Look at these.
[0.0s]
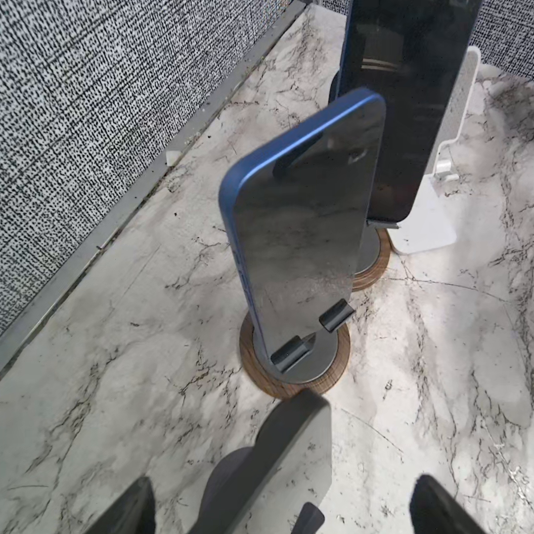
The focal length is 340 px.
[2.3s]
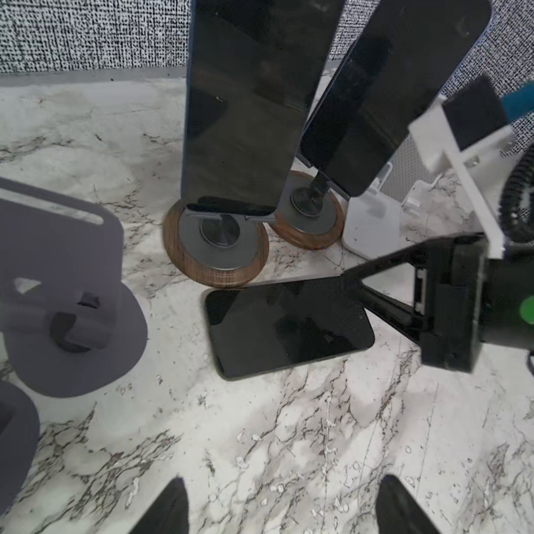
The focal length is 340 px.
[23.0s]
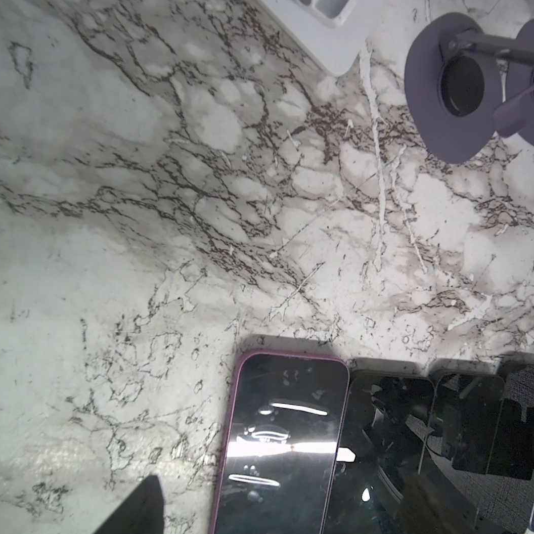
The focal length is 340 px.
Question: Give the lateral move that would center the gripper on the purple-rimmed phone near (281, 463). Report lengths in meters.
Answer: right by 0.002

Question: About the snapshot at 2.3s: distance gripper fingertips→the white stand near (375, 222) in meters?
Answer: 0.336

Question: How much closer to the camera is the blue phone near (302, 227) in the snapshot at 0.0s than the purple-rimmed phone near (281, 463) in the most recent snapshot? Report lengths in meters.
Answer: 0.061

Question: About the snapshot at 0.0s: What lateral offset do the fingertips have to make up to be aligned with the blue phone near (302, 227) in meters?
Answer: right by 0.010

